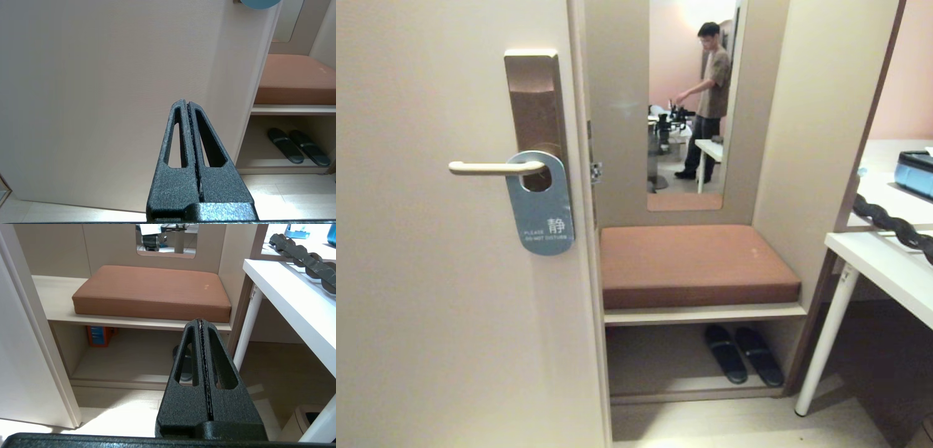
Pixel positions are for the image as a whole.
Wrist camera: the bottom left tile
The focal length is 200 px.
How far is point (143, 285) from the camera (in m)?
0.940
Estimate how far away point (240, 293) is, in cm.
75.1
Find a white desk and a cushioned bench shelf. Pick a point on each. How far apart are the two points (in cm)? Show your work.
White desk: at (307, 313), depth ≈ 37.1 cm
Cushioned bench shelf: at (151, 290), depth ≈ 90.3 cm
Difference in the image plane ≈ 40.7 cm
Depth difference = 90.3 - 37.1 = 53.2 cm
Straight-line distance = √(difference in the image plane² + depth difference²) = √(40.7² + 53.2²) = 67.0 cm
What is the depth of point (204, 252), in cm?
112.1
